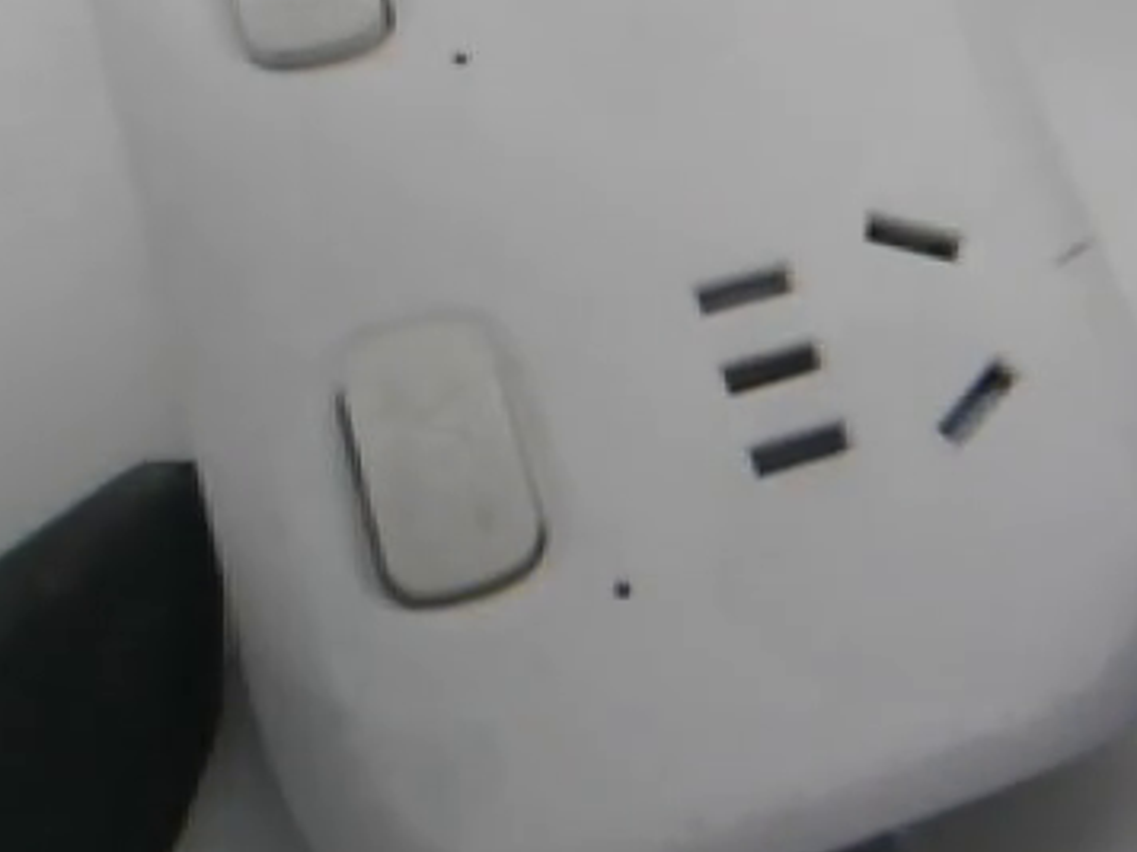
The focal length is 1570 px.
Q1. Would sliding the power strip rightward in the image start closing the horizontal gap to the switch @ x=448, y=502?
A1. no

Q2. To keep a tool well away from the power strip, on which side of the switch should it wait, right or left in the image?
A2. left

